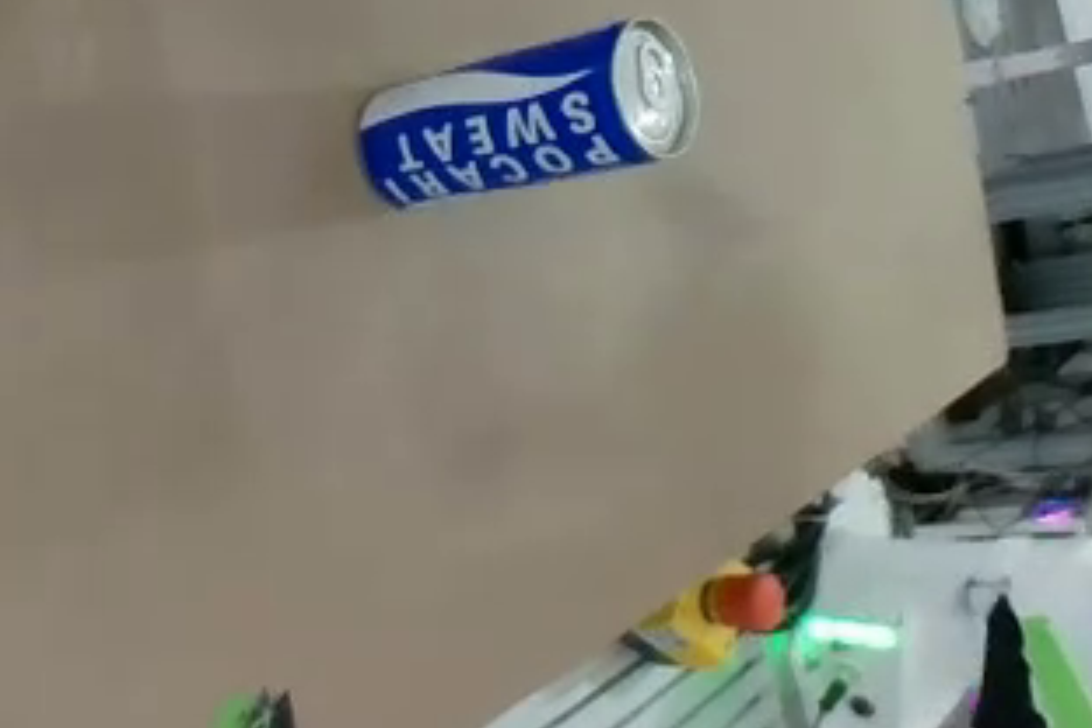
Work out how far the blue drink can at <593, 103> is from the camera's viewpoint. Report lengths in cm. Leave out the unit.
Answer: 43.3
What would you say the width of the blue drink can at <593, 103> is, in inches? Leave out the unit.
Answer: 1.8
